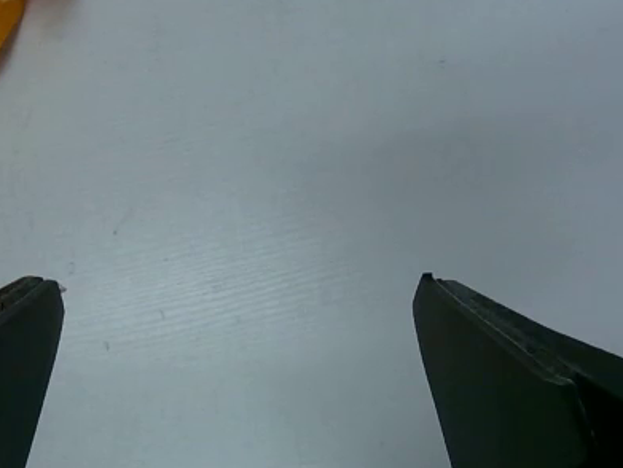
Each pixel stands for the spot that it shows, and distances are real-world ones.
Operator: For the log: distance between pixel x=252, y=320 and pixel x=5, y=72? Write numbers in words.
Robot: two hundred twenty millimetres
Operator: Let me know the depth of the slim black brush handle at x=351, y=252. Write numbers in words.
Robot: not in view
